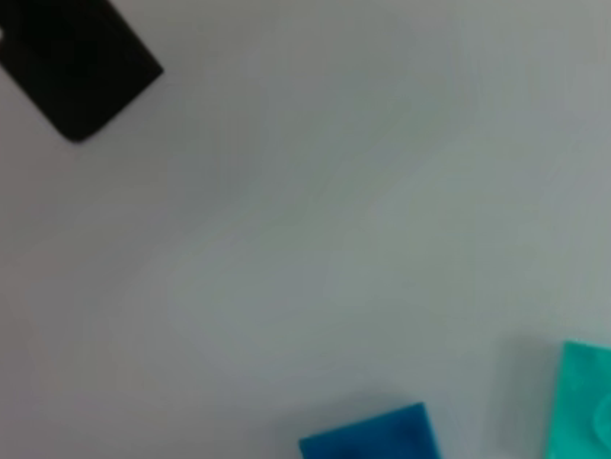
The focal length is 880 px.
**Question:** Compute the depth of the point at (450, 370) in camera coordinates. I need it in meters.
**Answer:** 0.215 m

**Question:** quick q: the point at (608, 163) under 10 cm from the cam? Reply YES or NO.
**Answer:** NO

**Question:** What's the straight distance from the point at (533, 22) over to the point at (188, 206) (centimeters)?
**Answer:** 10.0 cm

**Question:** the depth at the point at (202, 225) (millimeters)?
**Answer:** 235 mm

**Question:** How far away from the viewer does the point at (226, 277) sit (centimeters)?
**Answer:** 23.1 cm

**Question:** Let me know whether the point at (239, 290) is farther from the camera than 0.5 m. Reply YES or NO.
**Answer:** NO

